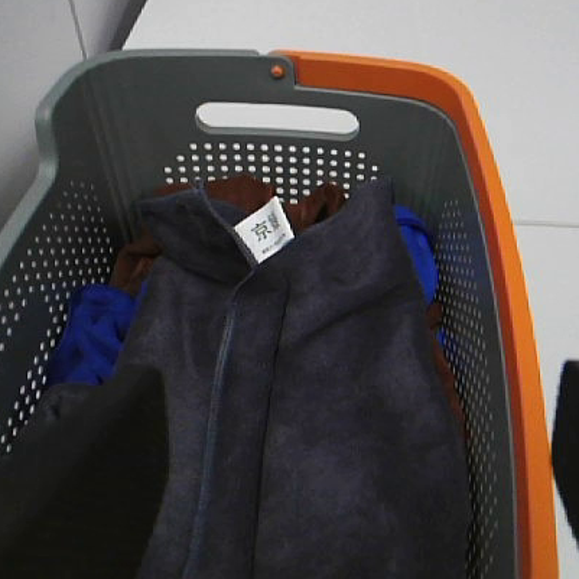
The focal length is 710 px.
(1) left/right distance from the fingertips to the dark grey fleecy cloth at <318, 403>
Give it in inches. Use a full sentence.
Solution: With respect to the gripper tips, the lateral displacement of the dark grey fleecy cloth at <318, 403> is 0.8in to the left.
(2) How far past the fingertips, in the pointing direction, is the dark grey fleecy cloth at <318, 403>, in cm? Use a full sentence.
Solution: Looking down the gripper's axis, the fingertips are behind the dark grey fleecy cloth at <318, 403> by 25.7cm.
